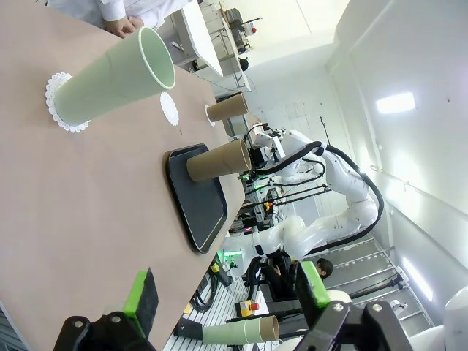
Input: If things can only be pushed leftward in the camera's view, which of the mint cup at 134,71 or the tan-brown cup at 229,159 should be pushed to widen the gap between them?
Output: The mint cup.
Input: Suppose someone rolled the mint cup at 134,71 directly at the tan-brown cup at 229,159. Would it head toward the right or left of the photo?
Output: Right.
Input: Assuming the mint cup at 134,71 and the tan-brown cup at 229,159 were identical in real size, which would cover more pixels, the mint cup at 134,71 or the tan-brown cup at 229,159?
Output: The mint cup.
